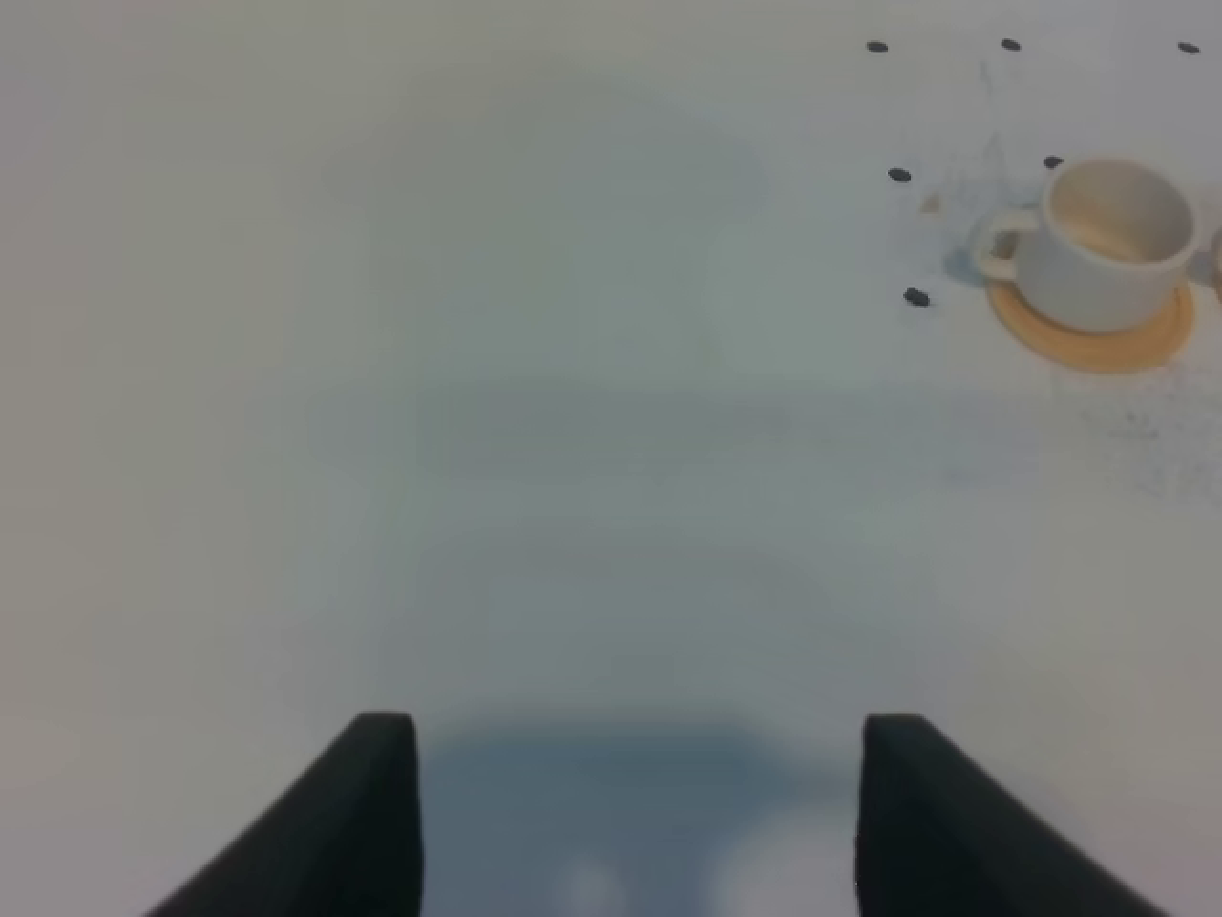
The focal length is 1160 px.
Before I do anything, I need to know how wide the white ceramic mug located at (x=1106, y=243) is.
4.9 cm
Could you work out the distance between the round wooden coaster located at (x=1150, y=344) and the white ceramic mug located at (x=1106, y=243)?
3.8 cm
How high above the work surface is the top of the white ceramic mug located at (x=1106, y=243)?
3.7 cm
